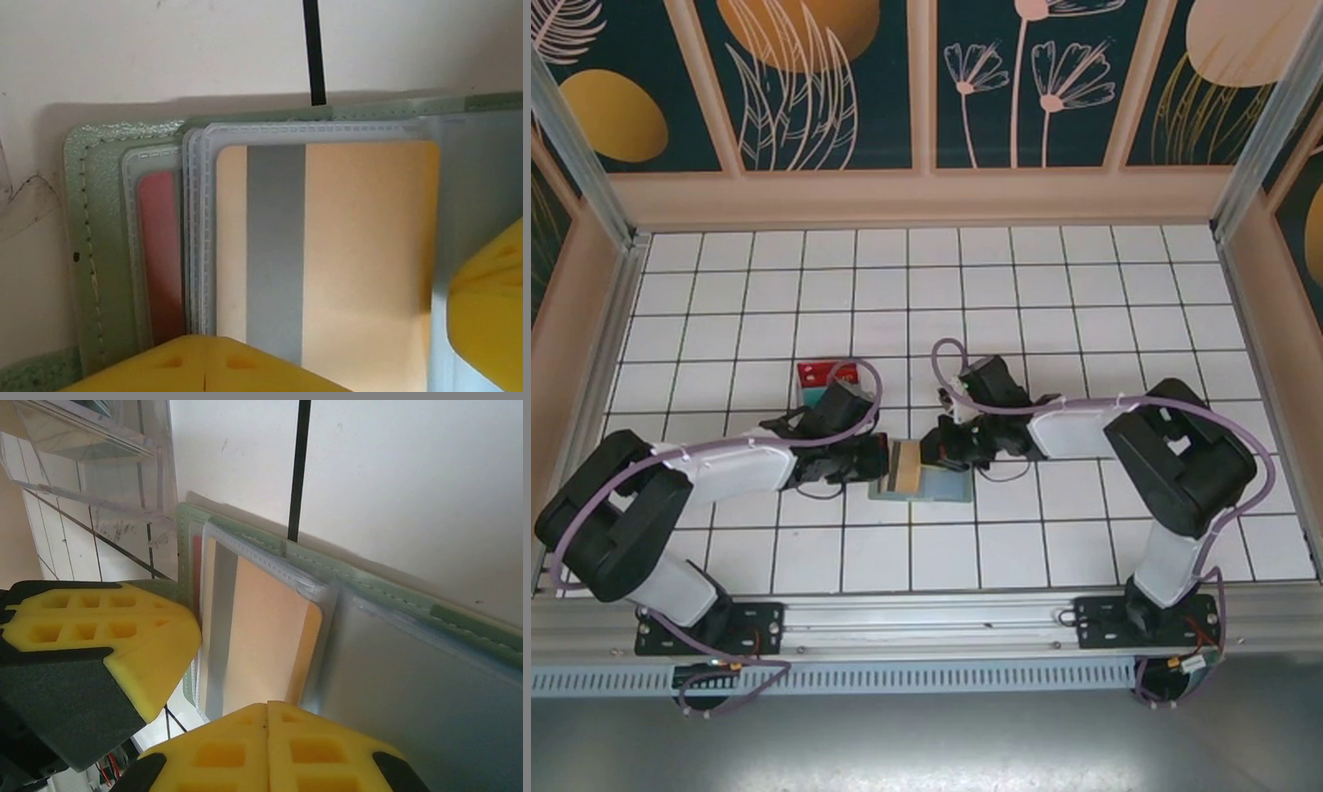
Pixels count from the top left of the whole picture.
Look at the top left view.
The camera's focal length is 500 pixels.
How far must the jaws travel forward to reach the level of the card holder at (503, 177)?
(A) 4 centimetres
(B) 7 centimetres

A

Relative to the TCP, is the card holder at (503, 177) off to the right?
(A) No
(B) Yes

B

